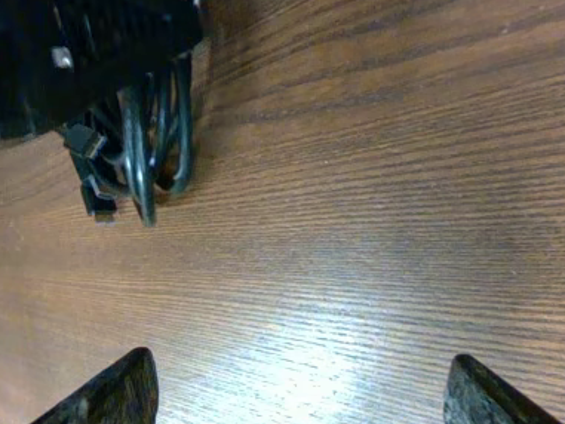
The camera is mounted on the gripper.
camera to the surface at (209, 377) distance pls
[a] 16.7 centimetres
[b] 23.5 centimetres
Answer: [b]
Between the surface at (209, 377) and the surface at (464, 423), what's the distance?
[a] 17.1 centimetres
[b] 10.9 centimetres
Answer: [a]
Depth-wise, the surface at (401, 303) or the surface at (464, 423): which comes first?
[a] the surface at (401, 303)
[b] the surface at (464, 423)
Answer: [b]
Please report the distance between the lens and the surface at (106, 153).
[a] 13.7 centimetres
[b] 20.1 centimetres
Answer: [b]
Let me know the depth of the surface at (488, 275).
[a] 12.8 centimetres
[b] 24.1 centimetres
Answer: [a]
the depth at the surface at (324, 329)?
[a] 17.6 centimetres
[b] 36.1 centimetres
Answer: [a]
